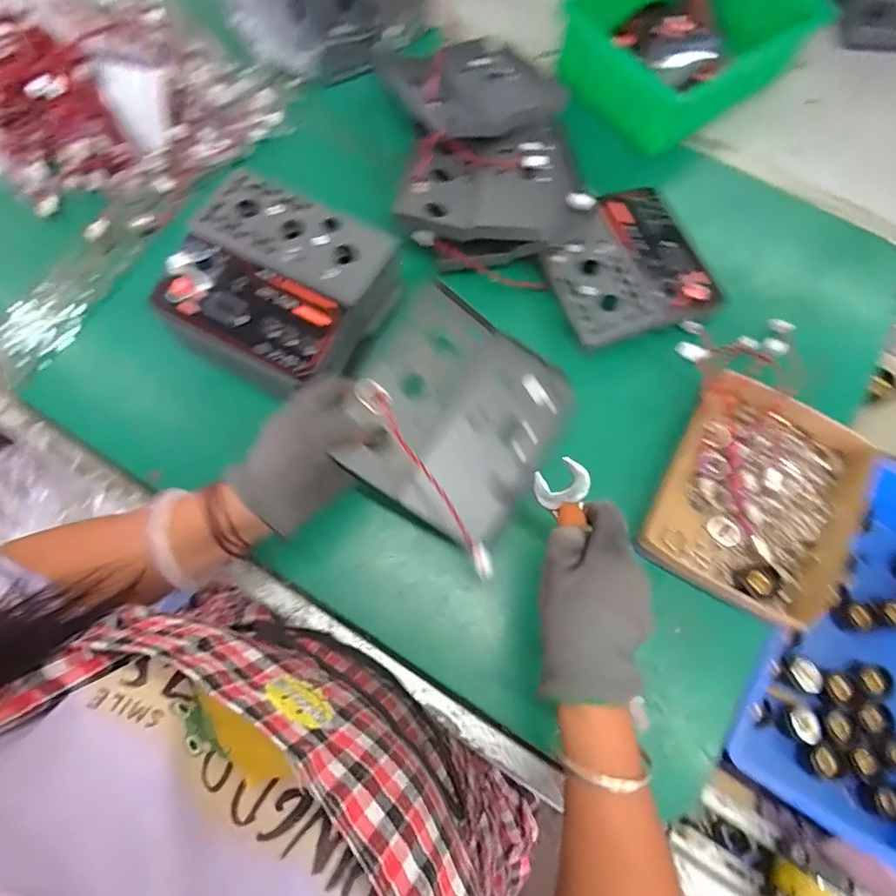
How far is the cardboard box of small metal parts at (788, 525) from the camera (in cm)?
44.6
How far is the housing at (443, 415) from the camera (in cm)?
43.0
